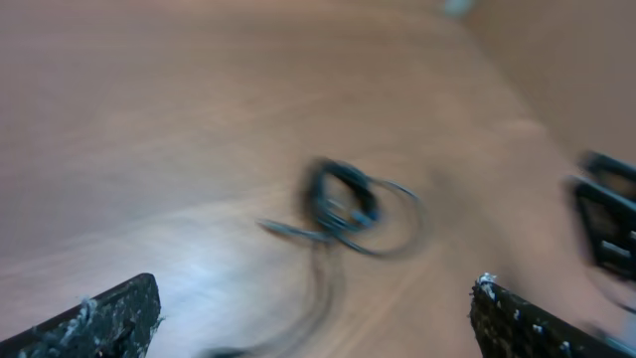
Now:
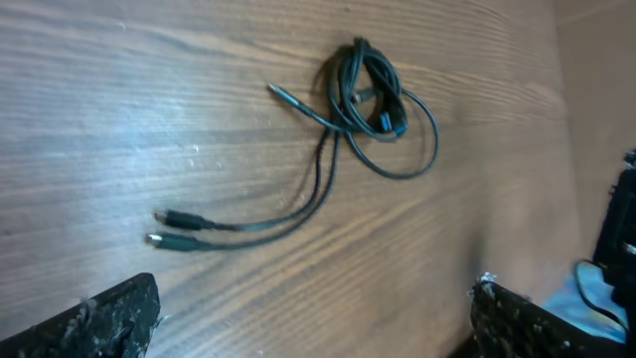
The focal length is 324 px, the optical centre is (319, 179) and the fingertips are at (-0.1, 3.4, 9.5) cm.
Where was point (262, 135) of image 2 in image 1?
[263, 261]
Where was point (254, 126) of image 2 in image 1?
[255, 257]
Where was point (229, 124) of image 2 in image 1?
[234, 263]
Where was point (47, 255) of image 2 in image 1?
out of view
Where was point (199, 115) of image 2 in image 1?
[209, 265]
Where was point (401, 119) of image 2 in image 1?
[373, 208]
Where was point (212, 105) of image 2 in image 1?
[217, 253]
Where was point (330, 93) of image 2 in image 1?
[307, 209]
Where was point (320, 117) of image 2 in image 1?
[305, 231]
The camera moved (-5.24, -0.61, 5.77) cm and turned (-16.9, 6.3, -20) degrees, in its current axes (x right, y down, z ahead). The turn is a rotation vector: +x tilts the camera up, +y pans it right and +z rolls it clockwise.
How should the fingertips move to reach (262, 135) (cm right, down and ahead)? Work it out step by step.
Match in image 1: (263, 261)
Lens distortion: small
Without the rotation = (263, 261) rotated by (16.9, -6.3, 20) degrees = (219, 136)
Shift in x = 219 - 262 = -43 px
Pixels from centre = 219 - 319 = -100 px
Depth = (focal length · move right - pixels from centre · move ahead) / shift = (324 · (-5.24) - (-100) · 5.77) / (-43) = (-1697.76 - (-577)) / (-43) = -1120.76 / (-43) = 26.1 cm
Right of the camera = (x - centre x) · depth / focal length = (262 - 319) · 26.1 / 324 = -4.6 cm
Down from the camera = (y - centre y) · depth / focal length = (135 - 179) · 26.1 / 324 = -3.5 cm
Offset = (right, down, depth) - fingertips = (-4.6, -3.5, 26.1) - (-0.1, 3.4, 9.5) = (-4.5, -6.9, 16.6) cm
Between the fingers? no
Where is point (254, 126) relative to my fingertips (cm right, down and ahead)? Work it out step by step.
Match in image 1: (255, 257)
Lens distortion: small
Without the rotation = (255, 257) rotated by (16.9, -6.3, 20) degrees = (212, 130)
Shift in x = 212 - 254 = -42 px
Pixels from centre = 212 - 319 = -107 px
Depth = (focal length · move right - pixels from centre · move ahead) / shift = (324 · (-5.24) - (-107) · 5.77) / (-42) = (-1697.76 - (-617.39)) / (-42) = -1080.37 / (-42) = 25.7 cm
Right of the camera = (x - centre x) · depth / focal length = (254 - 319) · 25.7 / 324 = -5.2 cm
Down from the camera = (y - centre y) · depth / focal length = (126 - 179) · 25.7 / 324 = -4.2 cm
Offset = (right, down, depth) - fingertips = (-5.2, -4.2, 25.7) - (-0.1, 3.4, 9.5) = (-5.1, -7.6, 16.2) cm
Between the fingers? no
